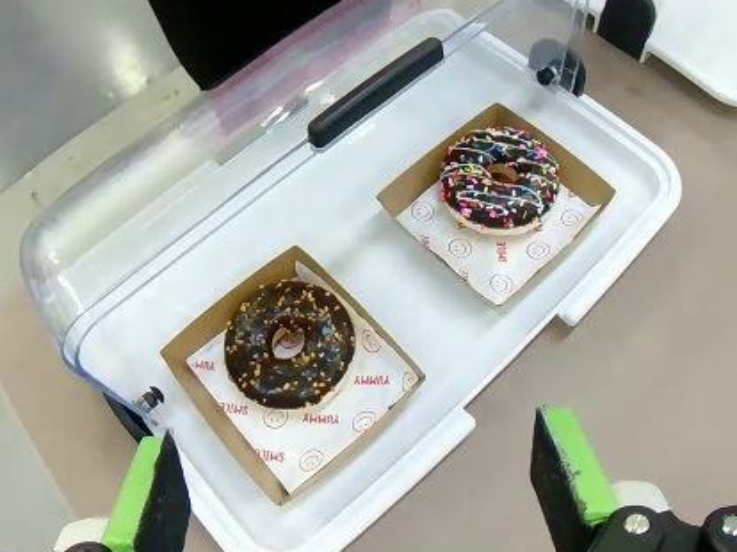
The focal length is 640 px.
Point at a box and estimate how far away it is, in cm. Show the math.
Position in the image: (210, 323)
Opposite edges: (227, 292), (357, 450)
Span in pixels = √((357 - 227)² + (450 - 292)²) = 205 px
Real span ≈ 14.7 cm
Depth = focal length × real span / span in pixels = 640 × 14.7 / 205 = 45.9 cm
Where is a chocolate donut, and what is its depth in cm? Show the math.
Position in the image: (294, 381)
Opposite edges: (259, 403), (318, 285)
Span in pixels = √((318 - 259)² + (403 - 285)²) = 132 px
Real span ≈ 9.2 cm
Depth = focal length × real span / span in pixels = 640 × 9.2 / 132 = 44.6 cm
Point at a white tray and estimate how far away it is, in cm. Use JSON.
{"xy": [314, 202], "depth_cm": 52.8}
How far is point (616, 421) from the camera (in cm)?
42.1
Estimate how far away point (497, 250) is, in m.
0.480
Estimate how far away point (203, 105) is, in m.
0.366
